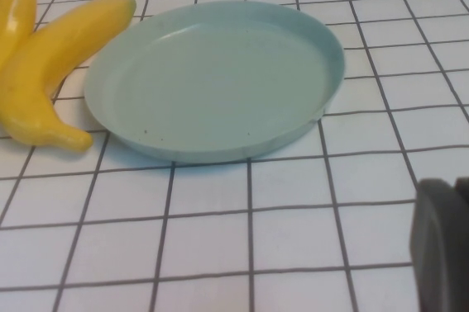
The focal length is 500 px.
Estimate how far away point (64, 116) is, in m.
0.347
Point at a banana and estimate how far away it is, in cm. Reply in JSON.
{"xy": [67, 41], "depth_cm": 37.0}
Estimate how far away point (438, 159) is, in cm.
31.1
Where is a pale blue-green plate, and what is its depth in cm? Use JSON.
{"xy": [223, 81], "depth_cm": 37.2}
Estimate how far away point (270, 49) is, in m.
0.400
